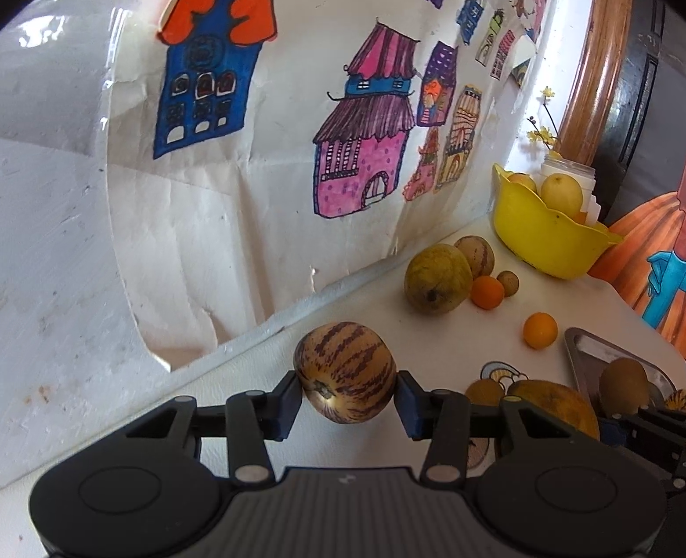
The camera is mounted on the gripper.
| closest to lens, the spot at pixel 152,96 or the striped tan melon at 344,377 | The spot at pixel 152,96 |
| estimated depth of the spot at pixel 183,140 | 0.096m |
| straight-line distance the spot at pixel 446,489 to the striped tan melon at 344,377 | 0.079m |
| the spot at pixel 490,240 distance from lens | 0.442m |
| foreground pick, the spot at pixel 269,92 vs the spot at pixel 446,489 | The spot at pixel 446,489 |
| direct distance the spot at pixel 490,240–the spot at pixel 152,96 | 0.457m |
